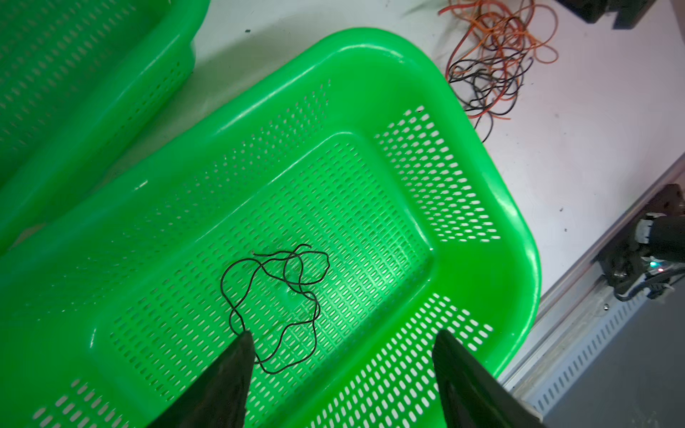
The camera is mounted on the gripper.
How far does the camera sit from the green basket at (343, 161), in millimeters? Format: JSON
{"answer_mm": 251}
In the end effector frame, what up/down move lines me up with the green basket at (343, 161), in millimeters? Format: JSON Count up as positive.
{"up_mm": 18}
